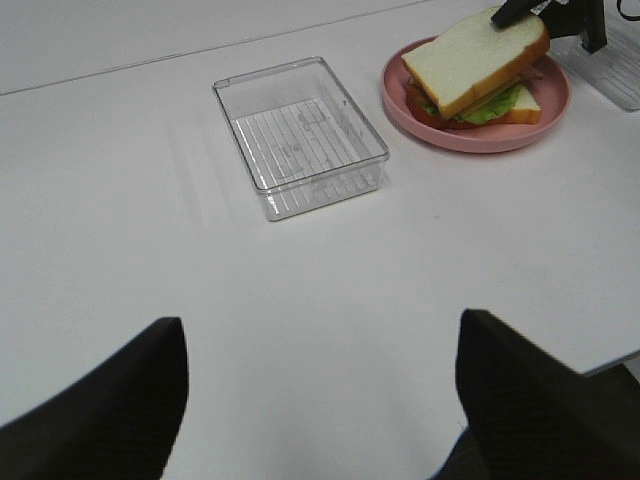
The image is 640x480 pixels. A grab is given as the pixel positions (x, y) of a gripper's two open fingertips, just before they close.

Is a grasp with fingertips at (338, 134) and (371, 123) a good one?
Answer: Yes

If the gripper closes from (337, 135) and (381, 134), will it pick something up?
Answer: Yes

